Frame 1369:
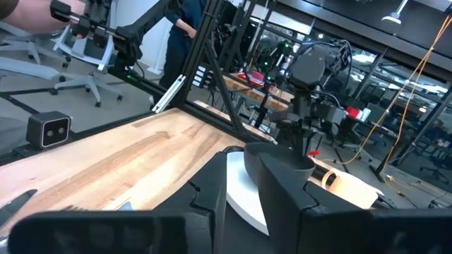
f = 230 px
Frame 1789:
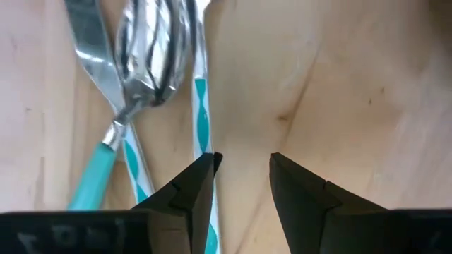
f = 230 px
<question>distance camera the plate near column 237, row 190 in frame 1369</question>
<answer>Approximately 432 mm.</answer>
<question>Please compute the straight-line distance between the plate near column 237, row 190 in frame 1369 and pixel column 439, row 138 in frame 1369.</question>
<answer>Approximately 5082 mm.</answer>
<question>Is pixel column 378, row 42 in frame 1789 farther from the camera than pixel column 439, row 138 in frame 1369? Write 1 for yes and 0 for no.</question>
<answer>0</answer>
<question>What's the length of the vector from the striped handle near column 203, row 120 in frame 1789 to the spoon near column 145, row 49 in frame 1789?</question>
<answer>Approximately 43 mm.</answer>
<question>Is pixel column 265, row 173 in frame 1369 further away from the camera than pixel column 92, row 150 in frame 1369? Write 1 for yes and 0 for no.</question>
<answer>0</answer>
